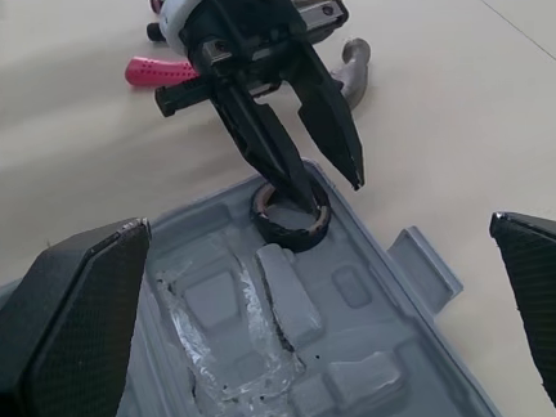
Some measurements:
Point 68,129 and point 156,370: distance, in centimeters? about 20.8 centimeters
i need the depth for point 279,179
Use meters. about 0.232 meters
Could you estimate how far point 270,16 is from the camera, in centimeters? about 22.8 centimeters
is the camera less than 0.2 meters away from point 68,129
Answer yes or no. no
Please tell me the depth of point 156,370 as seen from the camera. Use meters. about 0.242 meters
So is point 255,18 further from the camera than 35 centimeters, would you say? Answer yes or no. no
